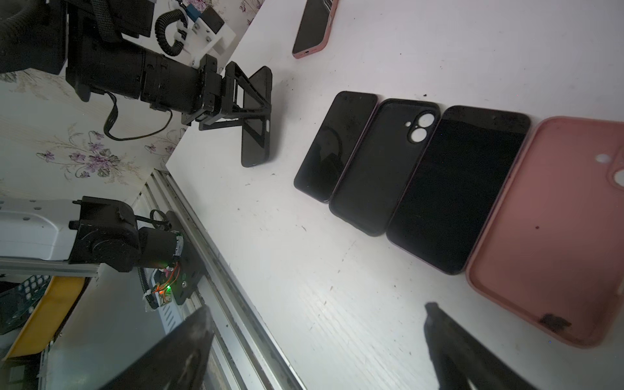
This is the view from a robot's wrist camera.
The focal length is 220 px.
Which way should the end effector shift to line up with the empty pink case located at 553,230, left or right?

I'm going with right.

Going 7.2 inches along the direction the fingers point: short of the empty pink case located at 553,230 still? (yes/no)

no

